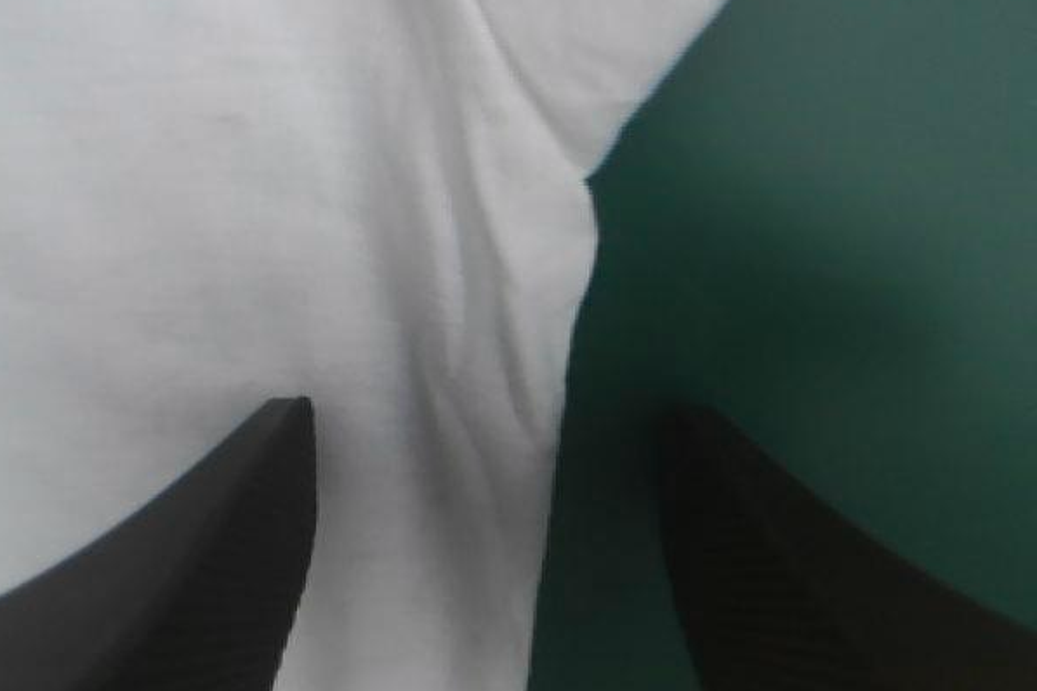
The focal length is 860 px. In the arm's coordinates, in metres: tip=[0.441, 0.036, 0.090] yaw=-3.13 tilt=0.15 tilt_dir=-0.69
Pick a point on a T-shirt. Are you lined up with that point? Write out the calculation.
T-shirt: pixel (188, 122)
Spot straight below the gripper: (494, 436)
Error right in the picture ≈ -0.043 m
Error up in the picture ≈ 0.047 m
Picture right, in the arm's axes = (cos(yaw), sin(yaw)) = (cos(-3.13), sin(-3.13)) = (-1.000, -0.012)
Picture up, in the arm's axes = (-sin(yaw), cos(yaw)) = (0.012, -1.000)
Move = error right * picture right + error up * picture up = -0.043 * (-1.000, -0.012) + 0.047 * (0.012, -1.000) = (0.044, -0.046) m
Goal = tip + move = (0.441, 0.036) + (0.044, -0.046) = (0.485, -0.010) m
Length of the move = sqrt(0.044^2 + (-0.046)^2) = 0.064 m
Lined up (within 0.02 m)? 0.064 >= 0.02, so no
